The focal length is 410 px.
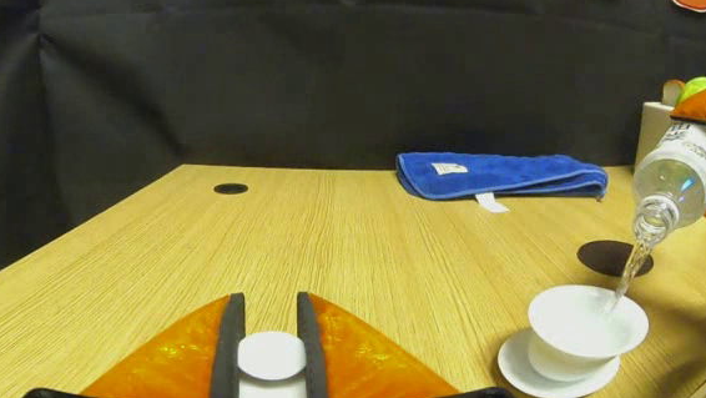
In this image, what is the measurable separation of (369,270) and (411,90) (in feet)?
1.341

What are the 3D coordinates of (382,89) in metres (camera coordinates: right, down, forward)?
(0.056, -0.216, 0.680)

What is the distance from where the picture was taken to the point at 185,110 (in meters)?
0.690

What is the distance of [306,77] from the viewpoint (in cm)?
67.2

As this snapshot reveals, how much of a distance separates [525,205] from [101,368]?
1.976 ft

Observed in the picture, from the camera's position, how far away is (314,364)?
11.0 centimetres

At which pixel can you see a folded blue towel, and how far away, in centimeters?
[500,175], 66.0 centimeters

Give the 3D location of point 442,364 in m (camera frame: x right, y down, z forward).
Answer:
(0.070, 0.139, 0.267)

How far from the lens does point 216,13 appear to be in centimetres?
60.3

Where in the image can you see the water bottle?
(675, 174)

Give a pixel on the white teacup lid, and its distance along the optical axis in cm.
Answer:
(271, 356), 11.4 cm

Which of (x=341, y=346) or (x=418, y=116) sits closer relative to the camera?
(x=341, y=346)

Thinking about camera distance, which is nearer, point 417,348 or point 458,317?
point 417,348

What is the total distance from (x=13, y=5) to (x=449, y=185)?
31.83 inches

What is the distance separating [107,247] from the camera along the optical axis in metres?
0.384

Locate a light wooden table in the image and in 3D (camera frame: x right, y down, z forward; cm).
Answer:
(341, 248), at (-1.2, 6.6, 46.2)

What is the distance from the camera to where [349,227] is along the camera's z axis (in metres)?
0.527

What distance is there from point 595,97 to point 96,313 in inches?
33.62

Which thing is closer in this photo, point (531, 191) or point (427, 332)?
point (427, 332)

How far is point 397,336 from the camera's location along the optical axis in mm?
303

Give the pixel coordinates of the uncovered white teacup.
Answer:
(585,323)

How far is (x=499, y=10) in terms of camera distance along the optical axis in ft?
1.964

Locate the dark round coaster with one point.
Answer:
[605,256]
